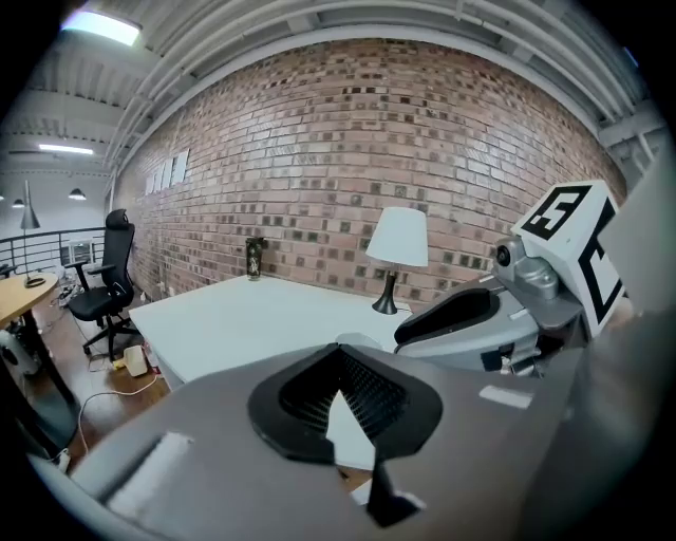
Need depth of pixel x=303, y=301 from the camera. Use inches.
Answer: 22.8 in
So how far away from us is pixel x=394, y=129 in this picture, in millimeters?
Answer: 570 mm
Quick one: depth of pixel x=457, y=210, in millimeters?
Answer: 572 mm
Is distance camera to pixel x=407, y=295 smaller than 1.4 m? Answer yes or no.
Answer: yes
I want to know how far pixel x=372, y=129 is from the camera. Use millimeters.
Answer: 591 mm
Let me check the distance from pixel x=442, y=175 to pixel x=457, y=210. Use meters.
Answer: 0.167 m
